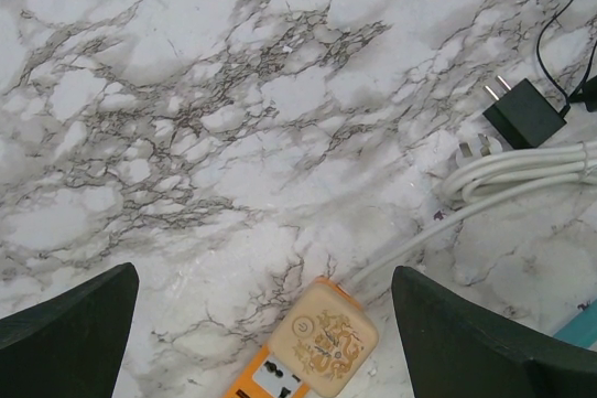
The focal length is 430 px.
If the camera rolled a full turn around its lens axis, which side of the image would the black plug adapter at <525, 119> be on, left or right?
Right.
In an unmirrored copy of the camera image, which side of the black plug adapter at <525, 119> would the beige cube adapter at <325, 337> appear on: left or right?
Left.
